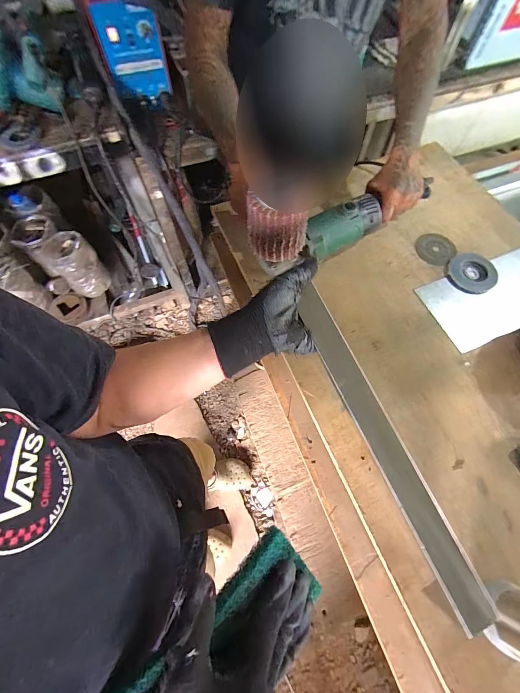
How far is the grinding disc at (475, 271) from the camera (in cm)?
61.9
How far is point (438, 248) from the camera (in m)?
0.66
